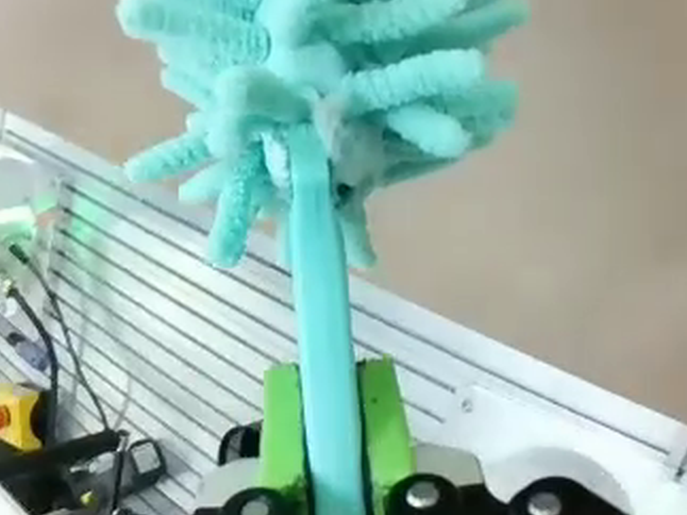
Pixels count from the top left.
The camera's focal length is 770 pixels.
Taking depth into account, the spot at x=360, y=1 and the spot at x=166, y=216 are 709 millimetres apart.
The photo places the spot at x=190, y=32 at a depth of 159 millimetres.
Measured from the camera, the spot at x=64, y=205 is 945 millimetres away.
Of the spot at x=105, y=43 and the spot at x=247, y=188, the one with the larger depth is the spot at x=105, y=43.
